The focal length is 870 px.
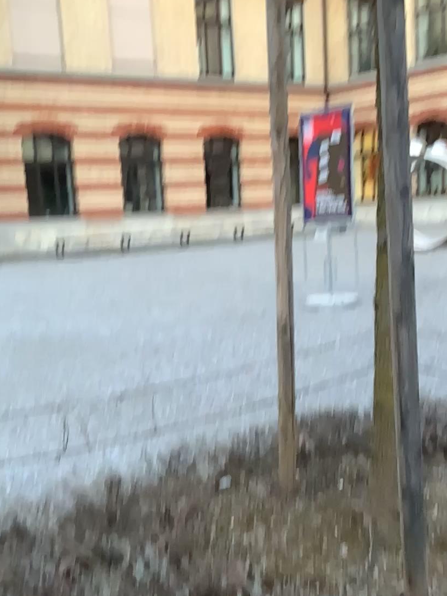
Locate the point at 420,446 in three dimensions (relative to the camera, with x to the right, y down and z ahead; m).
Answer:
(0.87, 0.66, 3.77)

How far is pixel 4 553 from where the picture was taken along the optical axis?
312 cm

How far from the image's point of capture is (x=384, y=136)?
9.81ft

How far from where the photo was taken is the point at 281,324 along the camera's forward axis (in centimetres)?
368

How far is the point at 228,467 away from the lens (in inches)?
146

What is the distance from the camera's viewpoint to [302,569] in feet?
9.26

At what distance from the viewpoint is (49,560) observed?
2970 millimetres

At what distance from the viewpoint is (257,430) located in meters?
4.08

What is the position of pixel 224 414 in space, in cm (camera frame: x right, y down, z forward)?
(1, 59, 435)

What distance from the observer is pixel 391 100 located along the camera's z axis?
2944 mm

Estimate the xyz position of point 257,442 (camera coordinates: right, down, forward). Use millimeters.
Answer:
(156, 665, 3940)

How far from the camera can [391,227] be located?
9.88 ft
